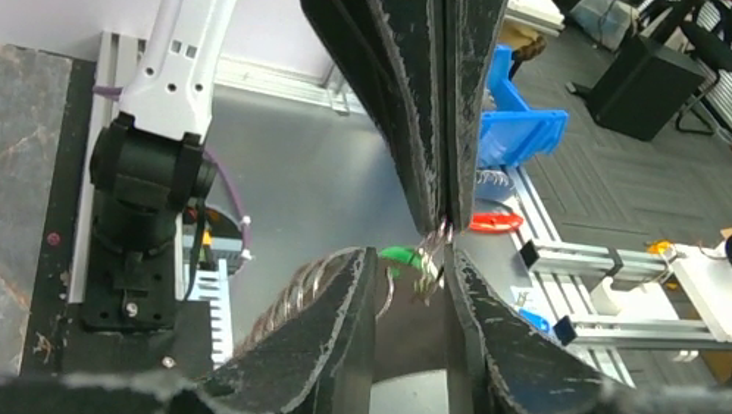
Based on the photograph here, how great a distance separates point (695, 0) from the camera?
3.330m

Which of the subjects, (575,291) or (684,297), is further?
(684,297)

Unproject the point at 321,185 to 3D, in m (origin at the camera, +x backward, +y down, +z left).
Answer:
(-0.743, -0.025, 0.050)

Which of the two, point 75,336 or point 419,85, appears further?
point 75,336

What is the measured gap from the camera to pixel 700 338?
79.2cm

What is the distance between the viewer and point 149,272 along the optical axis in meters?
0.560

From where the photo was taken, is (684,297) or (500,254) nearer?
(500,254)

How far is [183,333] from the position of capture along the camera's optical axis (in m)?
0.543

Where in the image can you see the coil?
(290, 295)

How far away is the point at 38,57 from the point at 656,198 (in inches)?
105.99

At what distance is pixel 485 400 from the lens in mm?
72

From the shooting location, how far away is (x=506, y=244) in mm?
802

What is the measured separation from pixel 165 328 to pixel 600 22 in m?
3.957

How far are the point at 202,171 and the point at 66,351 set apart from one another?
0.168 meters

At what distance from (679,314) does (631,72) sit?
2412 mm

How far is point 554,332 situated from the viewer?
28.35 inches

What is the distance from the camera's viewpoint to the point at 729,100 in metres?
3.749

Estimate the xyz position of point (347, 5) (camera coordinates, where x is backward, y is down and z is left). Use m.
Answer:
(-0.153, -0.049, 0.004)
